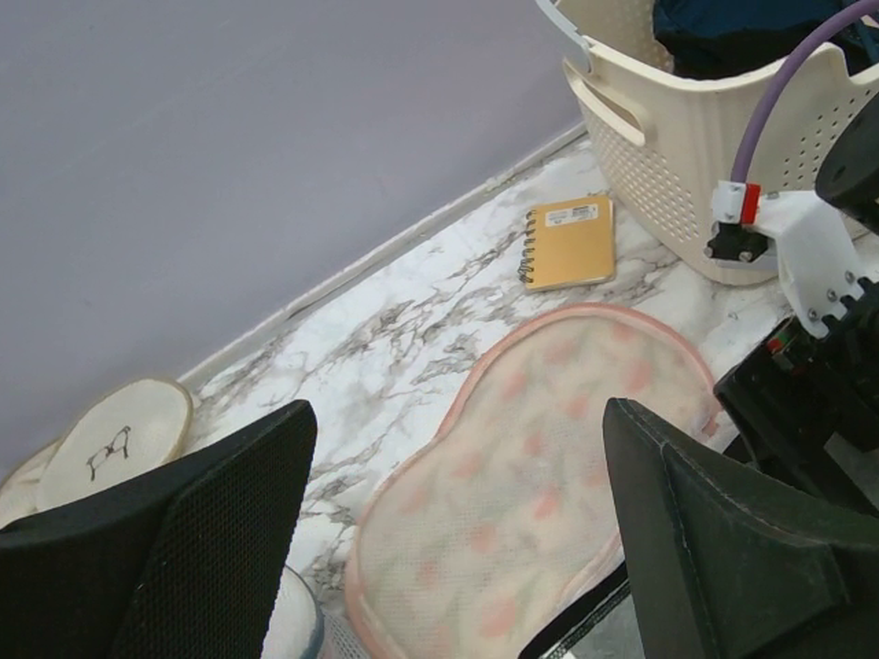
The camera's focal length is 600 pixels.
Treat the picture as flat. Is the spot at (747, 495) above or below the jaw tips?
In the picture, the spot at (747, 495) is below the jaw tips.
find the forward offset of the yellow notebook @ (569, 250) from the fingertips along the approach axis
About 13.0 in.
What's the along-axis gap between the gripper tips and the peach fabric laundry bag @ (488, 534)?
The peach fabric laundry bag @ (488, 534) is 3.2 in ahead.
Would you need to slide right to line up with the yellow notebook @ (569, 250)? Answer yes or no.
Yes.
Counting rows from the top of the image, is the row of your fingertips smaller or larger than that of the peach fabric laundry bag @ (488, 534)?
The row number is smaller for the fingertips.
